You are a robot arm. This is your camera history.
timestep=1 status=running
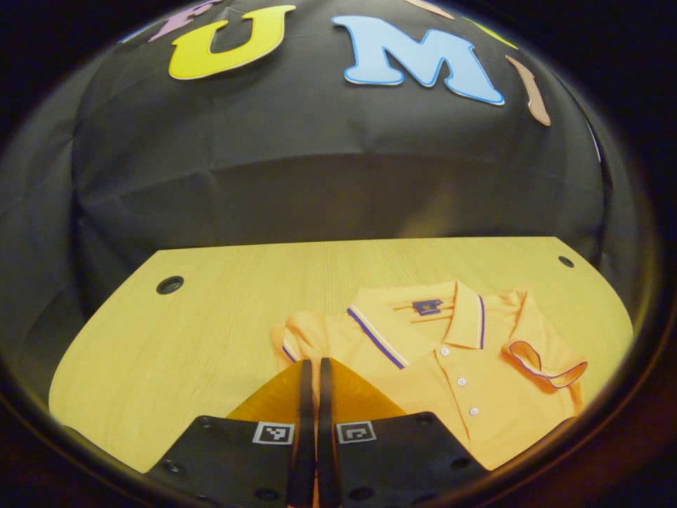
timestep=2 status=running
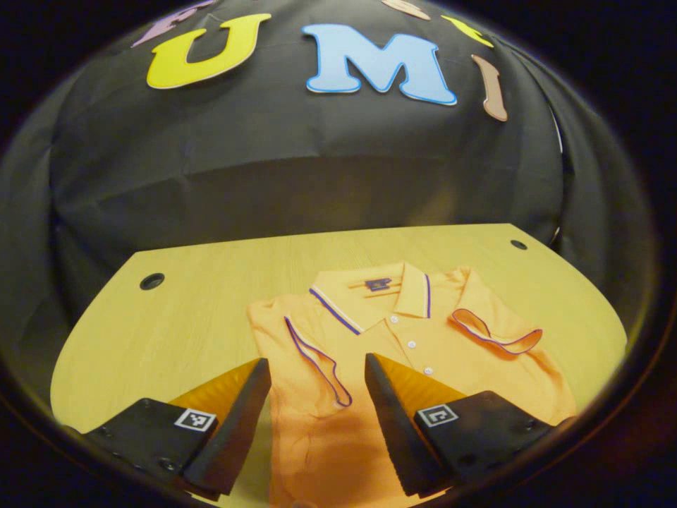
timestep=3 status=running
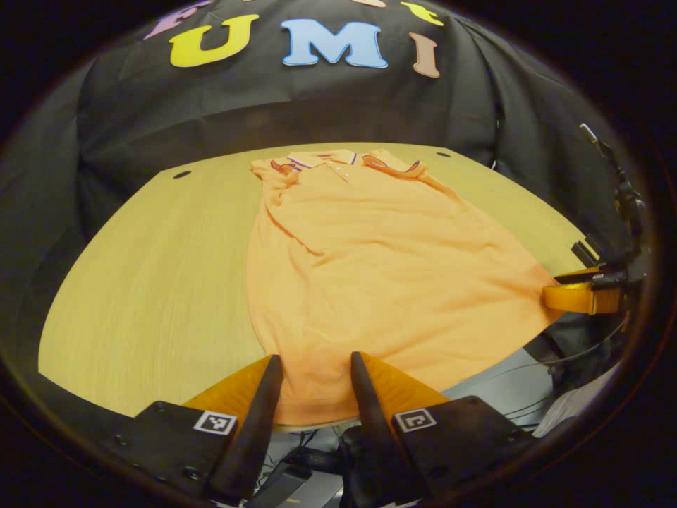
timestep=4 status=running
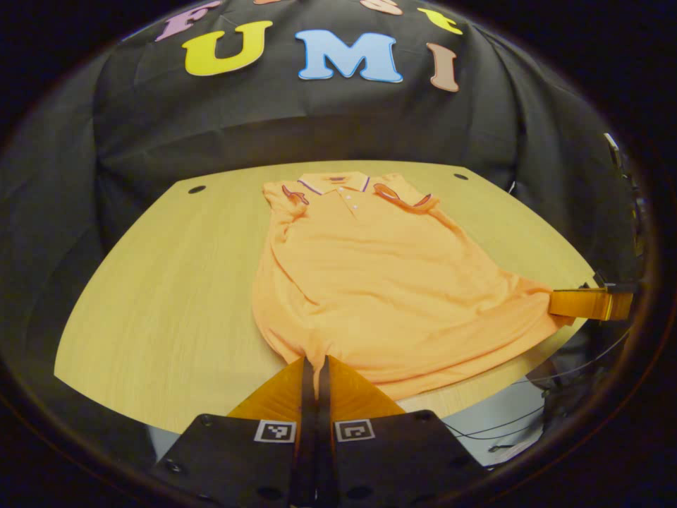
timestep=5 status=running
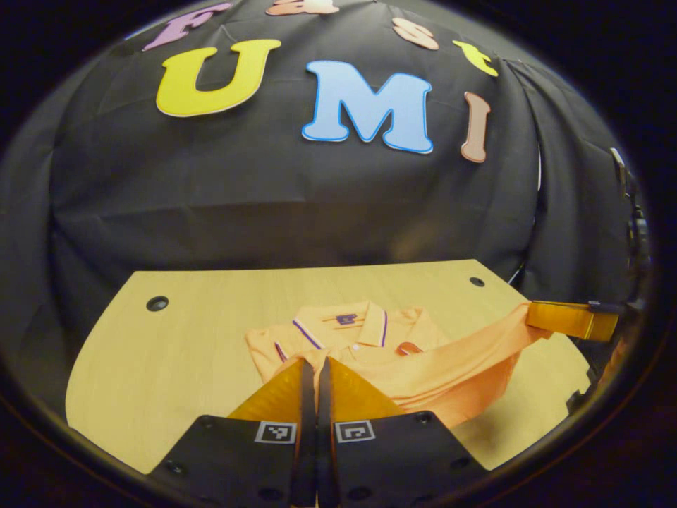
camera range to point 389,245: 0.677 m.
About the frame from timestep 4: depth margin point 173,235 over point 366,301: 0.124 m.
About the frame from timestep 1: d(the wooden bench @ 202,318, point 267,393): 0.227 m.
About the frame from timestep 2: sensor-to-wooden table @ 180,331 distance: 0.248 m.
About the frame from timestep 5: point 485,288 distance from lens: 0.599 m.
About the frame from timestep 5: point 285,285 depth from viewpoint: 0.531 m.
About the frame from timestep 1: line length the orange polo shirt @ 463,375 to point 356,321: 0.144 m.
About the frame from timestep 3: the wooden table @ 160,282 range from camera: 0.208 m.
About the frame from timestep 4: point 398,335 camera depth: 0.233 m.
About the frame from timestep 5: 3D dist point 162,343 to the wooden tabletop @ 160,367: 0.063 m.
